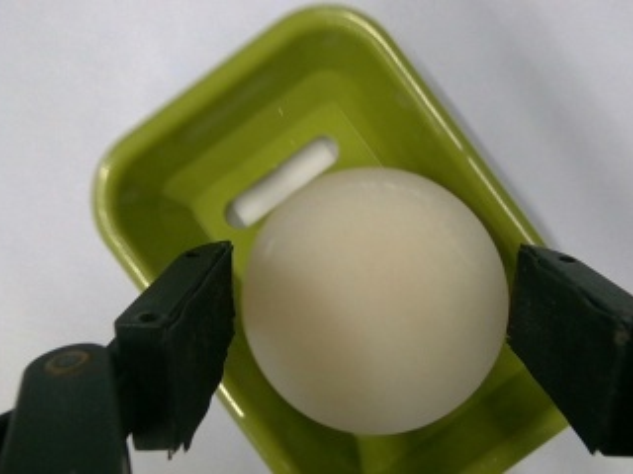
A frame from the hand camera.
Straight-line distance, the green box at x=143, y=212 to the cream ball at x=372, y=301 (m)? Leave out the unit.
0.070
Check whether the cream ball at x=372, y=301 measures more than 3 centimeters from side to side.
Yes.
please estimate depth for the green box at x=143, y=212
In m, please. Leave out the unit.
0.121
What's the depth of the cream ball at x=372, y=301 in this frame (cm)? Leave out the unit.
9.8
